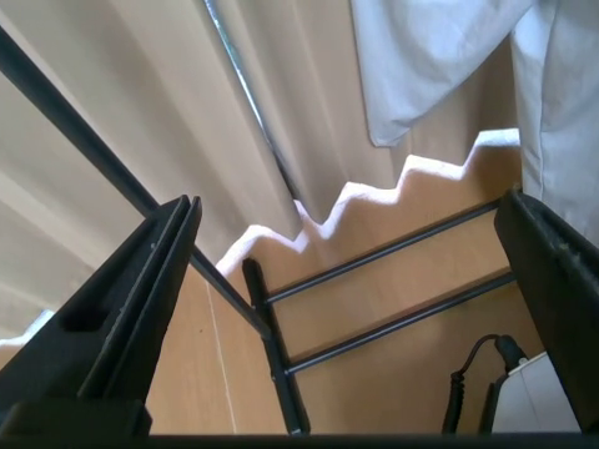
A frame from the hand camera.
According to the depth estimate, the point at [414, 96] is 49.6 centimeters from the camera.
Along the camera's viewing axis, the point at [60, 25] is 48.4 centimeters out.
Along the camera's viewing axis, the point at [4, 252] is 74.7 centimeters out.
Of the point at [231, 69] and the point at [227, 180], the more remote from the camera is the point at [227, 180].
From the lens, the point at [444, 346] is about 74.9 centimeters away.
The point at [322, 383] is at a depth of 77.6 centimeters.
